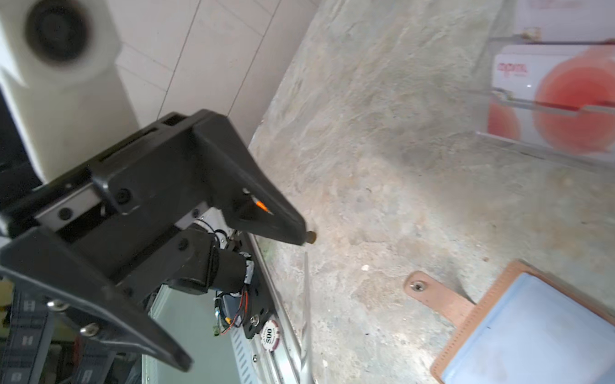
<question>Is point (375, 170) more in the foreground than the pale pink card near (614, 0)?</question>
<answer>Nope.</answer>
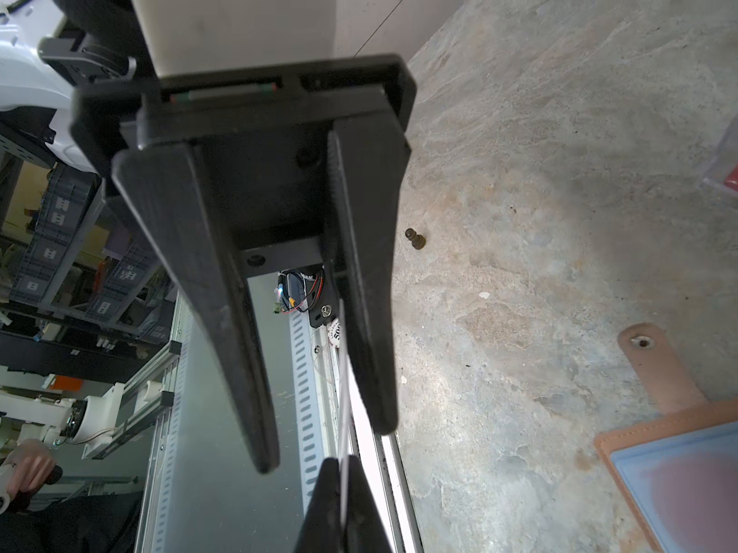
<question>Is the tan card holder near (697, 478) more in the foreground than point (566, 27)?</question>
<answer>Yep.</answer>
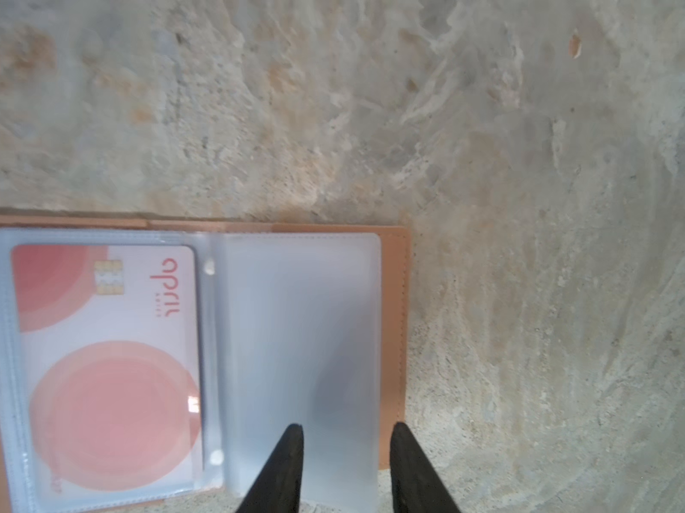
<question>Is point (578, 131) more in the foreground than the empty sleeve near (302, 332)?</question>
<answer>Nope.</answer>
